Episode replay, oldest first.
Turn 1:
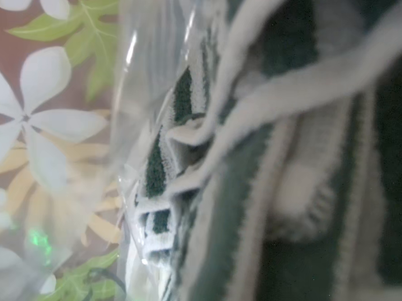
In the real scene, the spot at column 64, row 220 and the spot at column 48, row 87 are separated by 25.1 centimeters, point to point.
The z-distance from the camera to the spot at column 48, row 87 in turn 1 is 54.9 centimeters.
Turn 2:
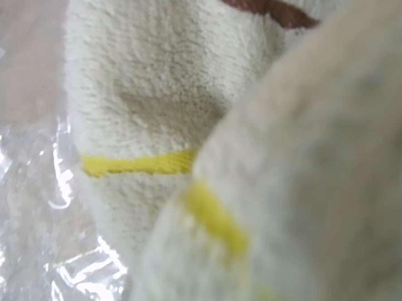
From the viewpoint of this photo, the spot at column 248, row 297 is 8.0 centimeters away.
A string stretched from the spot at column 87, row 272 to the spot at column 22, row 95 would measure 7.3 centimeters.
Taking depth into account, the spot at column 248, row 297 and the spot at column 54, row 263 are 8.9 centimeters apart.
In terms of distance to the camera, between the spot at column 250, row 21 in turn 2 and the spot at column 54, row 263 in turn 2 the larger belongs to the spot at column 54, row 263 in turn 2.
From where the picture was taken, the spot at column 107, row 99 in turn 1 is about 59.2 centimeters away.
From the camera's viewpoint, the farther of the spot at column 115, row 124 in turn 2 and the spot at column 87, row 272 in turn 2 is the spot at column 87, row 272 in turn 2.
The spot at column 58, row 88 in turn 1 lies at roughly 55.6 centimeters from the camera.
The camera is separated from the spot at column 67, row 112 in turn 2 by 12.3 centimeters.
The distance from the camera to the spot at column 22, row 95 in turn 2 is 12.7 centimeters.
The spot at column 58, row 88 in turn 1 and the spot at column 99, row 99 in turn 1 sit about 7.3 centimeters from each other.
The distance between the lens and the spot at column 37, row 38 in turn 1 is 52.0 centimeters.
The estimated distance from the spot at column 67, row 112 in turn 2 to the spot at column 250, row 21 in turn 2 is 8.0 centimeters.
